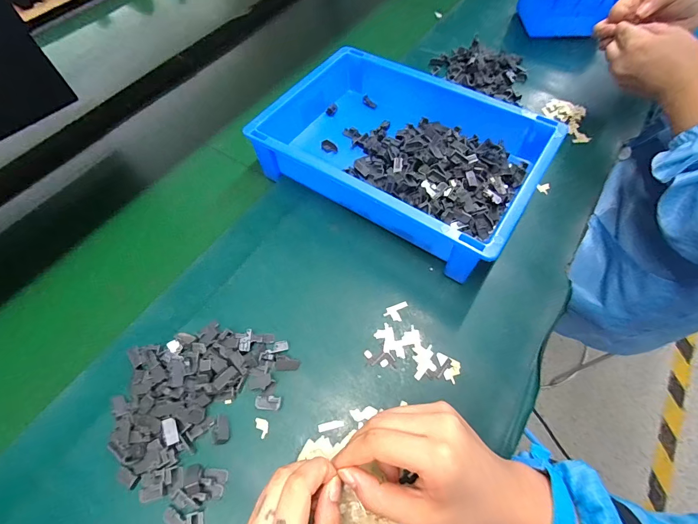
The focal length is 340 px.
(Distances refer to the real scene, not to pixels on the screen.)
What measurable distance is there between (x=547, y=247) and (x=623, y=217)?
239 millimetres

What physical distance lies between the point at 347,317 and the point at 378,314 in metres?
0.03

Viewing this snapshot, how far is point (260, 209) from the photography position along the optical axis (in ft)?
1.31

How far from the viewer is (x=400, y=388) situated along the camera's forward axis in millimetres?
315

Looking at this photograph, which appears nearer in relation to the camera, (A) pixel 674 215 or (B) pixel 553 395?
(A) pixel 674 215

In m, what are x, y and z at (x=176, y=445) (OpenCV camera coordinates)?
(-0.143, 0.152, 0.285)

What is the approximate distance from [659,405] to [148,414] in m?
1.24

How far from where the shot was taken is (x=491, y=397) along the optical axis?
1.021 feet

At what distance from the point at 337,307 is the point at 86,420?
0.24 meters

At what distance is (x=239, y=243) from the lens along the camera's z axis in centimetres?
38.4

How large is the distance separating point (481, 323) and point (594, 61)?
47.0 cm

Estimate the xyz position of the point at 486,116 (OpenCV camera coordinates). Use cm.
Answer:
(17.1, -18.2, 42.9)

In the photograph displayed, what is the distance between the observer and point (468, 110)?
441 millimetres

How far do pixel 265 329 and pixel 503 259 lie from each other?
0.27 metres

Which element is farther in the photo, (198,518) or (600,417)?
(600,417)

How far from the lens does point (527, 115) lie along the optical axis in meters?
0.39

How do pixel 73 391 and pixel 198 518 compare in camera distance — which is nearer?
pixel 198 518

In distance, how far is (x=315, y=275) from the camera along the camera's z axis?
0.37 m

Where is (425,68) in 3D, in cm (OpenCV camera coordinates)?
(12.2, -30.8, 54.7)

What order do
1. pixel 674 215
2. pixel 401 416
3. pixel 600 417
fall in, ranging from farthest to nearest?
1. pixel 600 417
2. pixel 674 215
3. pixel 401 416

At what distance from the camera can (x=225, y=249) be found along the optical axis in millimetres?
382

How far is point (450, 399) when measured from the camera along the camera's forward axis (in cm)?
31.3

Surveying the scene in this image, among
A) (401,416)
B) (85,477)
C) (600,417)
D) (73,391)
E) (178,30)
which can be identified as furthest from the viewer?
(600,417)
